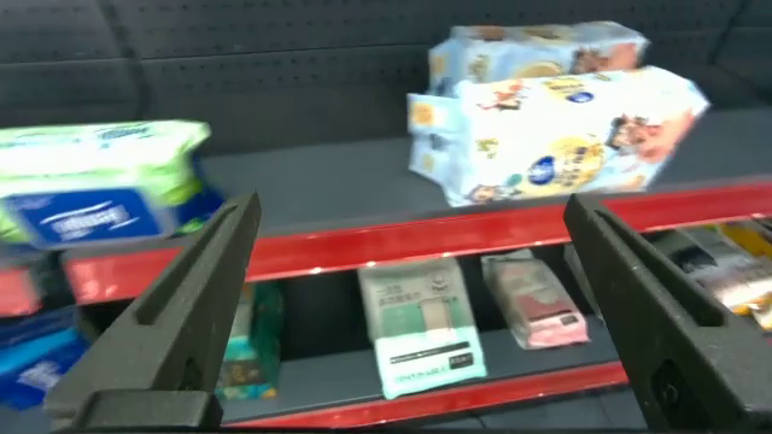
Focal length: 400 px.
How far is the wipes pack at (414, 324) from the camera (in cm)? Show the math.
Real size ≈ 17.4 cm
Endpoints: (369, 335), (470, 311)
Size in pixels = √((470 - 369)² + (335 - 311)²) = 104 px
Depth = focal length · real size / size in pixels = 400 · 17.4 / 104 = 66.9 cm
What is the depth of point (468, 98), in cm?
33.5
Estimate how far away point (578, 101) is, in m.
0.315
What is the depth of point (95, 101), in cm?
54.3
